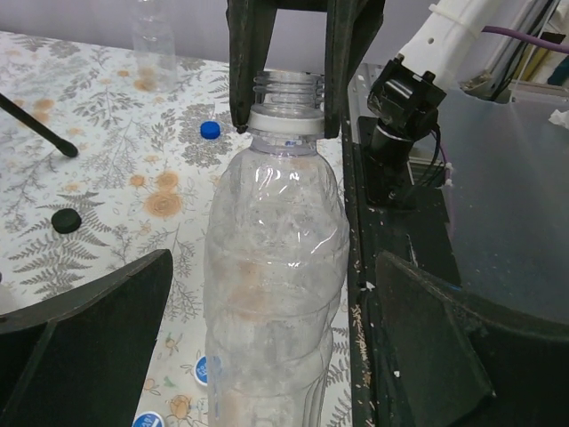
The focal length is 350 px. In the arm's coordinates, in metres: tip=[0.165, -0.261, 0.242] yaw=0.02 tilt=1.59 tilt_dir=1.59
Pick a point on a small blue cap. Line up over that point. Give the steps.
Small blue cap: pixel (210, 129)
Spot straight below the gripper: (274, 258)
Error right in the image ≈ -0.087 m
Error up in the image ≈ 0.360 m
Image right, in the arm's axes = (cos(yaw), sin(yaw)) = (cos(0.02), sin(0.02)) = (1.000, 0.020)
Image up, in the arm's axes = (-sin(yaw), cos(yaw)) = (-0.020, 1.000)
Move = error right × image right + error up × image up = -0.087 × (1.000, 0.020) + 0.360 × (-0.020, 1.000) = (-0.094, 0.358) m
New position = tip + move = (0.165, -0.261) + (-0.094, 0.358) = (0.071, 0.097) m
Length of the move = √((-0.094)² + 0.358²) = 0.370 m
Lined up already (within 0.02 m)? 0.370 ≥ 0.02, so no
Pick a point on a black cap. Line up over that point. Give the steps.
Black cap: pixel (66, 220)
Spot straight below the gripper: (274, 258)
Error right in the image ≈ -0.229 m
Error up in the image ≈ 0.173 m
Image right, in the arm's axes = (cos(yaw), sin(yaw)) = (cos(0.02), sin(0.02)) = (1.000, 0.020)
Image up, in the arm's axes = (-sin(yaw), cos(yaw)) = (-0.020, 1.000)
Move = error right × image right + error up × image up = -0.229 × (1.000, 0.020) + 0.173 × (-0.020, 1.000) = (-0.232, 0.168) m
New position = tip + move = (0.165, -0.261) + (-0.232, 0.168) = (-0.067, -0.093) m
Length of the move = √((-0.232)² + 0.168²) = 0.286 m
Lined up already (within 0.02 m)? 0.286 ≥ 0.02, so no
